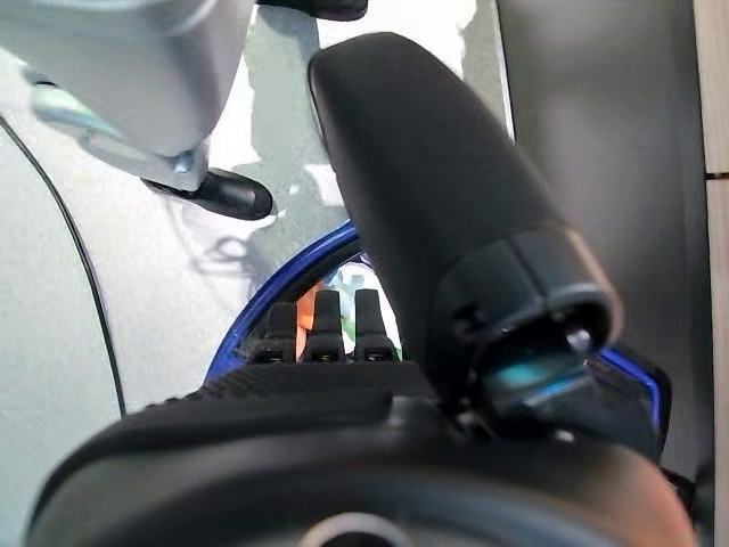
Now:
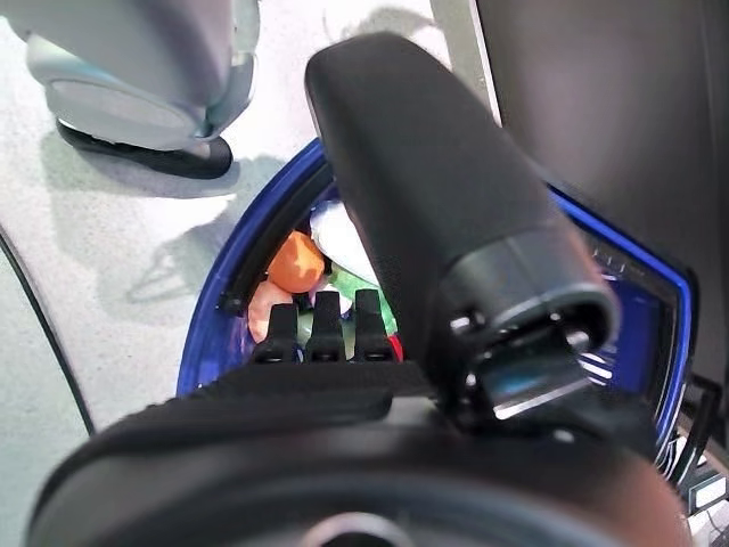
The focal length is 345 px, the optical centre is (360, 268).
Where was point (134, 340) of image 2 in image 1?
[171, 348]
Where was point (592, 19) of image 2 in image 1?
[601, 124]
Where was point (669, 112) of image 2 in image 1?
[657, 221]
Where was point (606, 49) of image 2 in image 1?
[611, 152]
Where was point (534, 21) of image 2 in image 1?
[554, 112]
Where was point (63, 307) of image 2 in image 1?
[119, 313]
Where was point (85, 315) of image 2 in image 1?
[136, 322]
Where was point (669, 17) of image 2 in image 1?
[660, 140]
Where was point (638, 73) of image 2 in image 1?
[635, 180]
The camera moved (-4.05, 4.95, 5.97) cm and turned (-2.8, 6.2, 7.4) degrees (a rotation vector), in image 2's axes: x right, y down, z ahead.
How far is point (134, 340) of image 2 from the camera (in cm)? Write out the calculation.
In image 1: (171, 348)
Lens distortion: small
Corrected for the turn = (171, 348) rotated by (2.8, -6.2, -7.4) degrees = (134, 363)
Disparity in y = 363 - 340 = 23 px
Pixels from centre = 363 - 268 = 95 px
Depth = (focal length * move down - pixels from centre * move ahead) / disparity = (345 * 4.95 - 95 * 5.97) / 23 = (1707.75 - 567.15) / 23 = 1140.6 / 23 = 49.6 cm
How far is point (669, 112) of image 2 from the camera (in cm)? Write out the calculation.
In image 1: (657, 221)
Lens distortion: small
Corrected for the turn = (657, 221) rotated by (2.8, -6.2, -7.4) degrees = (591, 175)
Disparity in x = 591 - 669 = -78 px
Pixels from centre = 591 - 360 = 231 px
Depth = (focal length * move right - pixels from centre * move ahead) / disparity = (345 * (-4.05) - 231 * 5.97) / (-78) = (-1397.25 - 1379.07) / (-78) = -2776.32 / (-78) = 35.6 cm
